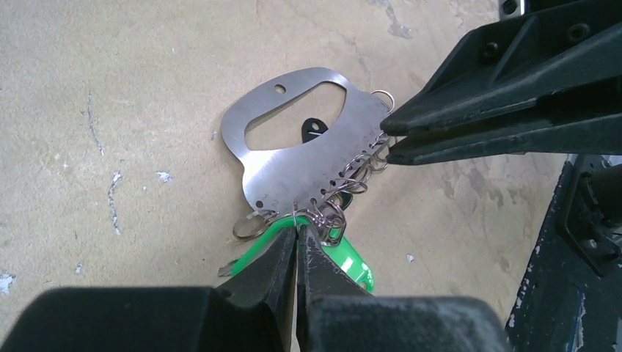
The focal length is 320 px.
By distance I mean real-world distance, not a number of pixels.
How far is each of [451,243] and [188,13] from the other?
24.8 cm

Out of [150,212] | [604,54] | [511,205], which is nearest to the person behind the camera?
[604,54]

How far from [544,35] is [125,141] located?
19.0 cm

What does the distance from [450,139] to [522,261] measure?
0.798 ft

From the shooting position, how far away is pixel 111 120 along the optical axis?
6.16 inches

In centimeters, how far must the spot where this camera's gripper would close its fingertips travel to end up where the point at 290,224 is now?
1.2

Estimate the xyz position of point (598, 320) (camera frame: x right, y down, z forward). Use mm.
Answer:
(262, 131, 290)

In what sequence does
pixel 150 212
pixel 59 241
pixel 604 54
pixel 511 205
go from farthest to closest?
pixel 511 205 → pixel 150 212 → pixel 59 241 → pixel 604 54

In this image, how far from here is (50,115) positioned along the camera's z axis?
0.475 feet

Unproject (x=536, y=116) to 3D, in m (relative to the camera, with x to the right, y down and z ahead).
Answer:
(0.071, -0.020, 0.100)

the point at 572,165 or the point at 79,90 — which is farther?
the point at 572,165

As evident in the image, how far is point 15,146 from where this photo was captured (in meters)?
0.13

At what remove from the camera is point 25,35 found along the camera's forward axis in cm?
15.2

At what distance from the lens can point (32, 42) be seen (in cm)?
15.2

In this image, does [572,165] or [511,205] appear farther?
[572,165]

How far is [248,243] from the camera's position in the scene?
16.8 centimetres

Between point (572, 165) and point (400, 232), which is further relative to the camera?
point (572, 165)

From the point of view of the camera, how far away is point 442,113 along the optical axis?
0.10 m

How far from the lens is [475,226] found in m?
0.27

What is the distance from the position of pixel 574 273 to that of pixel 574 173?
0.14 meters

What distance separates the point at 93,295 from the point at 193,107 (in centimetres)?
16.4

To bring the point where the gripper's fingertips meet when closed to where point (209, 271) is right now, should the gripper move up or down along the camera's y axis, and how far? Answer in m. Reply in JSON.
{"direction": "down", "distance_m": 0.020}

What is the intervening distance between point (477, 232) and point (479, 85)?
189mm

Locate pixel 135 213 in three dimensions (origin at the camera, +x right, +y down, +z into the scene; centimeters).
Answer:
(-8.5, 1.6, 14.7)

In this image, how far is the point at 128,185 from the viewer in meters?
0.15

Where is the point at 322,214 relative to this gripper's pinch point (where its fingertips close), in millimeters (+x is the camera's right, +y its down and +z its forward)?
(12, -4, 35)

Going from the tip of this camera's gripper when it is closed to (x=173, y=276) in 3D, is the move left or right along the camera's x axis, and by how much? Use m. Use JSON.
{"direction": "left", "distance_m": 0.059}
